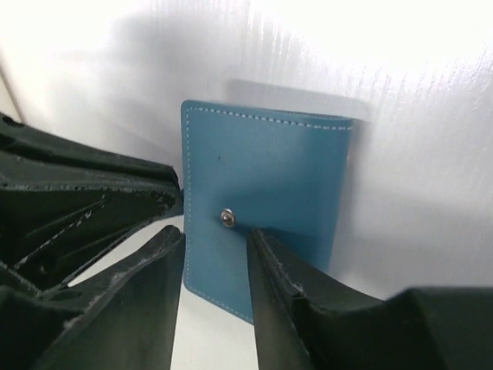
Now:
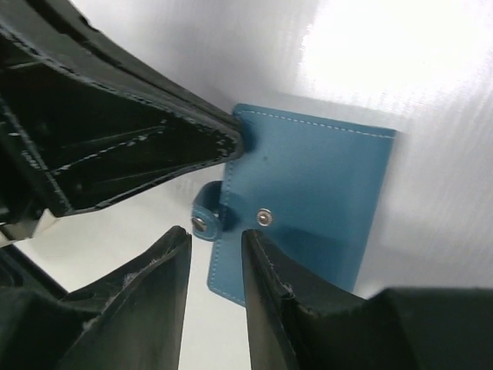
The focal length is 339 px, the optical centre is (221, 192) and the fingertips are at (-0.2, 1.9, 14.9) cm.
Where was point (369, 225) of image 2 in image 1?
[336, 217]
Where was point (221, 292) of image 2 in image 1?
[197, 291]
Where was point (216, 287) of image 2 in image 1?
[192, 286]
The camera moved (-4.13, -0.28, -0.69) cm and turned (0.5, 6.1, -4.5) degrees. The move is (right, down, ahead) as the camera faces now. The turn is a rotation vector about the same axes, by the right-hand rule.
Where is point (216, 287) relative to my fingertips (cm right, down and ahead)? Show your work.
Match in image 1: (192, 286)
Lens distortion: small
With the camera's turn undone = (192, 286) rotated by (-0.5, -6.1, 4.5) degrees = (147, 287)
Shift in x = 147 - 216 = -69 px
Pixels from centre = 147 - 221 = -74 px
Depth = (focal length * move right - pixels from centre * move ahead) / shift = (339 * (-4.13) - (-74) * (-0.69)) / (-69) = (-1400.07 - 51.06) / (-69) = -1451.13 / (-69) = 21.0 cm
Right of the camera = (x - centre x) * depth / focal length = (216 - 221) * 21.0 / 339 = -0.3 cm
Down from the camera = (y - centre y) * depth / focal length = (287 - 192) * 21.0 / 339 = 5.9 cm
From the fingertips = (right, down, depth) - fingertips = (-0.3, 5.9, 21.0) - (-0.2, 1.9, 14.9) = (-0.1, 4.0, 6.1) cm
Would closing now pinch that exact spot? no
